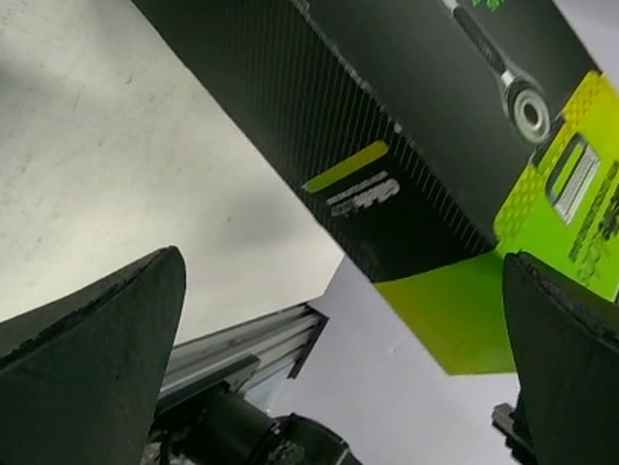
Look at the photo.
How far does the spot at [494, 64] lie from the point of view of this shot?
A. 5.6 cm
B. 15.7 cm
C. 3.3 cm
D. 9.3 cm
B. 15.7 cm
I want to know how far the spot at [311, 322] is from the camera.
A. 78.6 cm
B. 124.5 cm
A. 78.6 cm
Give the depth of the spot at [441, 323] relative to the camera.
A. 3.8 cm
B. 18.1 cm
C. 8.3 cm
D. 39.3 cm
B. 18.1 cm
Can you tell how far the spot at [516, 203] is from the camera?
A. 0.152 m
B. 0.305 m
A. 0.152 m
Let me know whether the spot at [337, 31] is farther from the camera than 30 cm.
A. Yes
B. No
B. No
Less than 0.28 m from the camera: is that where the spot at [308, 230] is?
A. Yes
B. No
B. No
